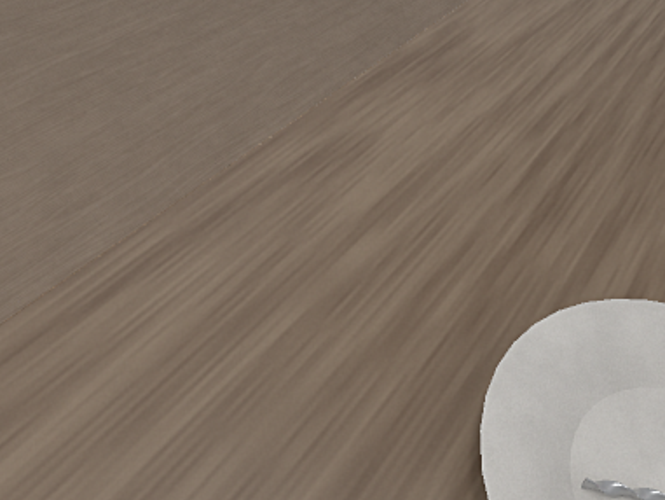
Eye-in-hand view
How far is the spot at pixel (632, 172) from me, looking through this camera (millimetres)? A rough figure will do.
Its depth is about 346 millimeters.

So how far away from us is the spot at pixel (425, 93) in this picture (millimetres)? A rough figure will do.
It's about 372 millimeters away.

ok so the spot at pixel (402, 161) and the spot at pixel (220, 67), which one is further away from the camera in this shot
The spot at pixel (220, 67).

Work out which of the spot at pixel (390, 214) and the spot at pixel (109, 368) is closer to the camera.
The spot at pixel (109, 368), it seems.

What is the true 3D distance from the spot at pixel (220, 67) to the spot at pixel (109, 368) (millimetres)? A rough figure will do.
That's roughly 1968 millimeters.

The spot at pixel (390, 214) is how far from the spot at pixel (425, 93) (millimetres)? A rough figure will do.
About 108 millimeters apart.

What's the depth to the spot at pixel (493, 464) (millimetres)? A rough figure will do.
Approximately 198 millimeters.

